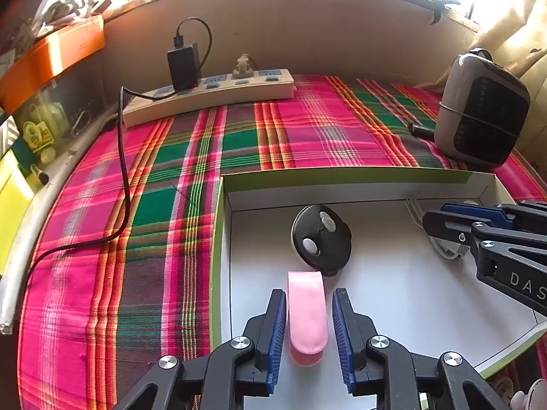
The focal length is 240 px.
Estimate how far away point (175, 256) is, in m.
0.147
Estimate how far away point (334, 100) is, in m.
0.308
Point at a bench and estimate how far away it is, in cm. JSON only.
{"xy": [245, 141], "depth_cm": 22.6}
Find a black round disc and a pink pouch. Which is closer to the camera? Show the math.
Black round disc: at (321, 239), depth ≈ 13.6 cm
Pink pouch: at (307, 313), depth ≈ 10.8 cm
Compare the depths: 10.8 < 13.6
Answer: pink pouch
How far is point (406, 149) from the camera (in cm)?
24.2
